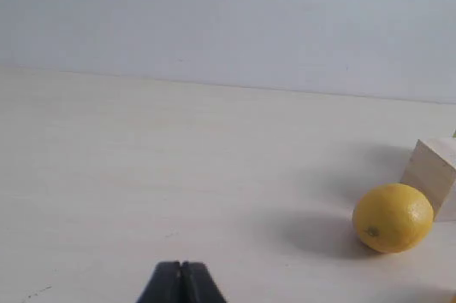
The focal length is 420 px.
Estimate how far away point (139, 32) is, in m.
0.631
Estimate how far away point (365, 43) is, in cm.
62.5
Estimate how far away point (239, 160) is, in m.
0.495
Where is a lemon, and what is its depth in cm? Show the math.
Position in the image: (392, 218)
Opposite edges: (358, 235), (427, 200)
Size in the image = √((427 - 358)² + (235 - 200)²) = 77 px
Actual size ≈ 6.4 cm
Depth = focal length · actual size / size in the image = 420 · 6.4 / 77 = 34.9 cm
